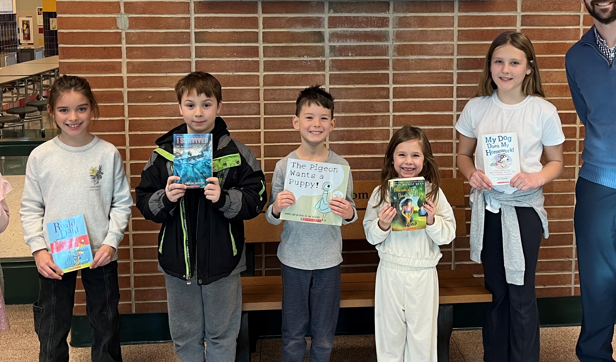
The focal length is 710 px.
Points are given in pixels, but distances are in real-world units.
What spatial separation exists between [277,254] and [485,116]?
120cm

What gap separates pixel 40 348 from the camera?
10.4 ft

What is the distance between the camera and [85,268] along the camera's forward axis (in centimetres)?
307

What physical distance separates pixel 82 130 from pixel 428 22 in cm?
190

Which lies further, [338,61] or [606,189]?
[338,61]

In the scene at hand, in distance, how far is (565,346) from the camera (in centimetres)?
387

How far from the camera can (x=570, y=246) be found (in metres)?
4.07

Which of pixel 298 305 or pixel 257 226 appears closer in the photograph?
pixel 298 305

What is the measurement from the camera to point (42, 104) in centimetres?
751

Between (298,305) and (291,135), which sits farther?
(291,135)

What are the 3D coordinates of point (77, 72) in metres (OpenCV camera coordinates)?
(-1.21, -0.57, 3.73)

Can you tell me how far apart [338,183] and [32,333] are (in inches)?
86.8

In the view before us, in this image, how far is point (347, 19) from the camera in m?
3.80

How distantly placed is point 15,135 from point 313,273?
152 inches

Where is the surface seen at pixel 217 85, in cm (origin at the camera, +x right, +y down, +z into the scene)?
(-38, -40, 298)

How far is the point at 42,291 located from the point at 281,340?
1436mm

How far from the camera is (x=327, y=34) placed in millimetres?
3808

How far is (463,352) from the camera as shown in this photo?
383 centimetres

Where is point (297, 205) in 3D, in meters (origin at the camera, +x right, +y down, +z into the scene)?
(-0.05, 0.10, 3.00)

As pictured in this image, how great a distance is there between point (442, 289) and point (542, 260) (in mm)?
912

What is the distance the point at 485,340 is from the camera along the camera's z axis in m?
3.33
